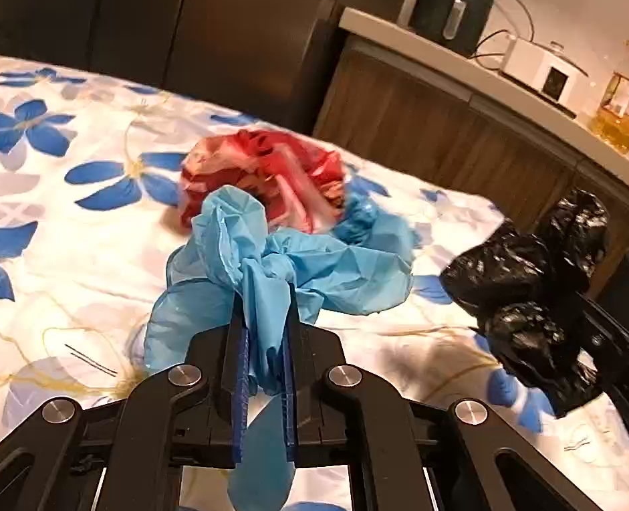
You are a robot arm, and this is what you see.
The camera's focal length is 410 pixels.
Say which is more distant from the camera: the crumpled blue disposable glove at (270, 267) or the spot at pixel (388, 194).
the spot at pixel (388, 194)
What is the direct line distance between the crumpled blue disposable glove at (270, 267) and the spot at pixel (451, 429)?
72 mm
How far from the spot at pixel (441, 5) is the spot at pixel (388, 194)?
855 mm
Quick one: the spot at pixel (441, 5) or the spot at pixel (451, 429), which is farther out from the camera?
the spot at pixel (441, 5)
